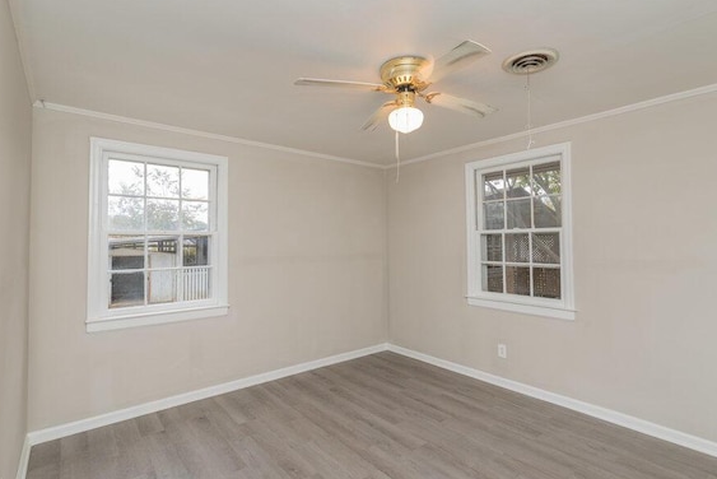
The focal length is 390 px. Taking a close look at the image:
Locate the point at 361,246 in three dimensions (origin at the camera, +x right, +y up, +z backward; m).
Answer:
(0.04, -0.09, -4.94)

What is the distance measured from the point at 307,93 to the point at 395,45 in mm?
862

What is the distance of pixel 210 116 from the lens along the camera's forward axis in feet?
10.7

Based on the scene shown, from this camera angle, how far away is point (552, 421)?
308 centimetres

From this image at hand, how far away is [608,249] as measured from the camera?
10.2 feet

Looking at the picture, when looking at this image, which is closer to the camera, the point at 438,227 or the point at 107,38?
the point at 107,38

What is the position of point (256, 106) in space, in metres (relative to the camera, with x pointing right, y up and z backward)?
(-0.77, 1.01, -3.00)

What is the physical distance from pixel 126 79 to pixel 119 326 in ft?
6.39

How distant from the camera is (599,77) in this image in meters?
2.45

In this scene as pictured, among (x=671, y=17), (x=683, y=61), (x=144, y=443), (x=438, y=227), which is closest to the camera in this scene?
(x=671, y=17)

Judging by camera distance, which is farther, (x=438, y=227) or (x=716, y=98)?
(x=438, y=227)

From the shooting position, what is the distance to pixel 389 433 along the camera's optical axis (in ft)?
9.70

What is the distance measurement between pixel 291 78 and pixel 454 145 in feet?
7.23

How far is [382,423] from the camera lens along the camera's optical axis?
312 cm

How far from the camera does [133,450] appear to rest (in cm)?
280

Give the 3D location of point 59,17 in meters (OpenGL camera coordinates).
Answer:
(-1.40, 1.04, -1.88)

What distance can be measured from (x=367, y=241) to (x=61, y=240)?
3.09 meters

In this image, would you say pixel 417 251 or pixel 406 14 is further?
pixel 417 251

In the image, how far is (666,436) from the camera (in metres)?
2.77

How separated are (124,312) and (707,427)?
4.49 m

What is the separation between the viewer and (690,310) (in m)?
2.68

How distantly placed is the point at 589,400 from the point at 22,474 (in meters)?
4.08

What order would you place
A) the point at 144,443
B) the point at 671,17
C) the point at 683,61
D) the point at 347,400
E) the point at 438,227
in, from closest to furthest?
the point at 671,17 → the point at 683,61 → the point at 144,443 → the point at 347,400 → the point at 438,227
